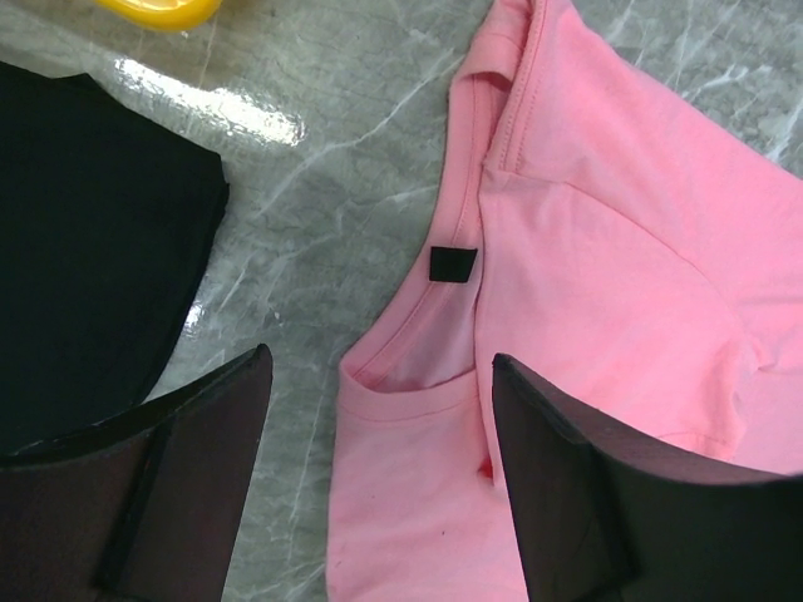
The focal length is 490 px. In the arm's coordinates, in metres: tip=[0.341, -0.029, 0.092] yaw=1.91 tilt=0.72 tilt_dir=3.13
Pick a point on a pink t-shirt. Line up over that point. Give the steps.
Pink t-shirt: pixel (636, 272)
Where the gripper would land: (337, 305)
Error right in the picture ≈ 0.155 m
Error up in the picture ≈ 0.012 m
Picture right, in the arm's axes = (cos(yaw), sin(yaw)) = (cos(1.91), sin(1.91)) = (-0.333, 0.943)
Picture up, in the arm's axes = (-sin(yaw), cos(yaw)) = (-0.943, -0.333)
Move = error right · picture right + error up · picture up = 0.155 · (-0.333, 0.943) + 0.012 · (-0.943, -0.333) = (-0.063, 0.142) m
New position = tip + move = (0.341, -0.029) + (-0.063, 0.142) = (0.278, 0.113) m
Length of the move = √((-0.063)² + 0.142²) = 0.155 m
Lined up already (within 0.02 m)? 0.155 ≥ 0.02, so no
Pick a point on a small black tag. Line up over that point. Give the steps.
Small black tag: pixel (449, 264)
Where the gripper would land: (337, 305)
Error right in the picture ≈ 0.050 m
Error up in the picture ≈ 0.019 m
Picture right, in the arm's axes = (cos(yaw), sin(yaw)) = (cos(1.91), sin(1.91)) = (-0.333, 0.943)
Picture up, in the arm's axes = (-sin(yaw), cos(yaw)) = (-0.943, -0.333)
Move = error right · picture right + error up · picture up = 0.050 · (-0.333, 0.943) + 0.019 · (-0.943, -0.333) = (-0.035, 0.041) m
New position = tip + move = (0.341, -0.029) + (-0.035, 0.041) = (0.306, 0.012) m
Length of the move = √((-0.035)² + 0.041²) = 0.054 m
Lined up already (within 0.02 m)? 0.054 ≥ 0.02, so no
